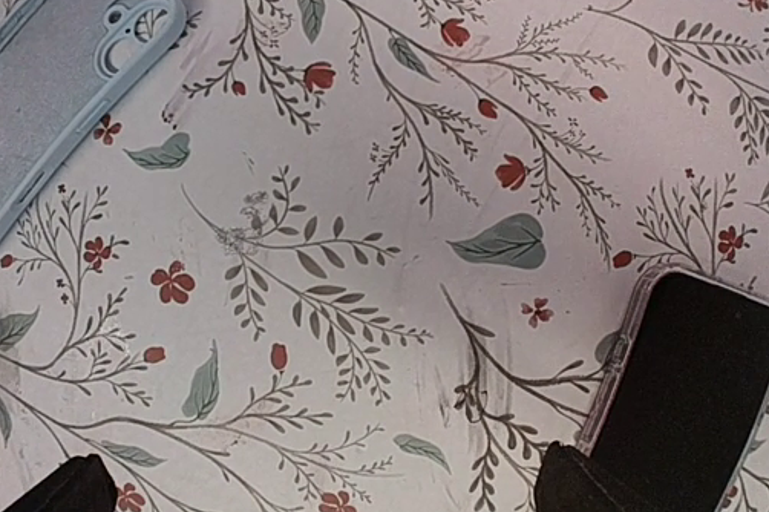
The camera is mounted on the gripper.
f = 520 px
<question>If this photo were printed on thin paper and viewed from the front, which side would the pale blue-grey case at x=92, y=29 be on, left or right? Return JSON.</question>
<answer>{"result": "left"}</answer>
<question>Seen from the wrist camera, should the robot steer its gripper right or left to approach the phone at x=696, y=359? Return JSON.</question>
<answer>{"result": "right"}</answer>
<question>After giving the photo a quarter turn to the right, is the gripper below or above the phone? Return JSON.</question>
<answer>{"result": "above"}</answer>
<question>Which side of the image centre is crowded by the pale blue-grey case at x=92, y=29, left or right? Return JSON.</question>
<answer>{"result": "left"}</answer>
